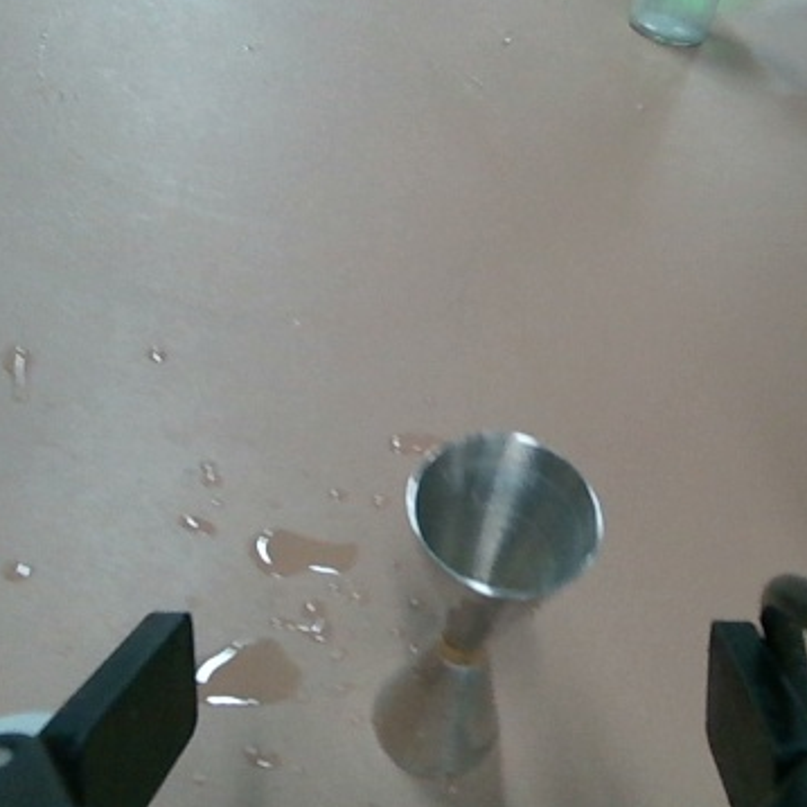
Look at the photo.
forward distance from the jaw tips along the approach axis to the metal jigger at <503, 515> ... 7cm
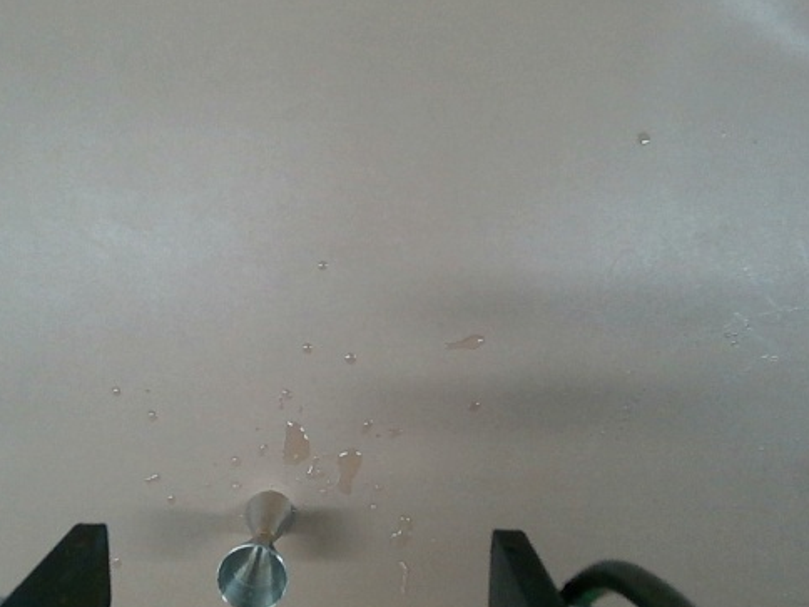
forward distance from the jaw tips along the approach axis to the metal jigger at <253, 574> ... 28cm
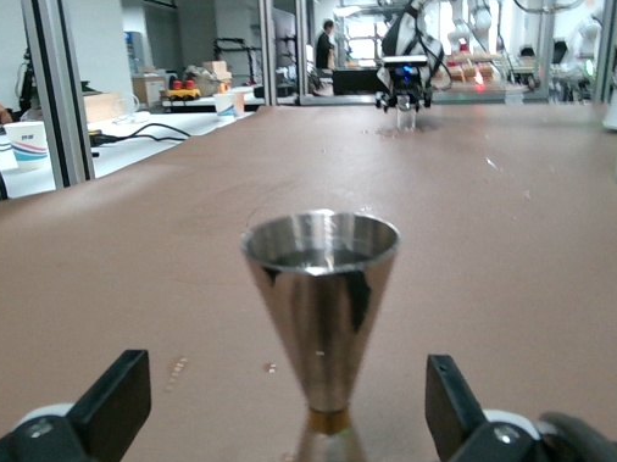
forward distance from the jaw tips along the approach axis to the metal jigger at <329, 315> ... 2cm
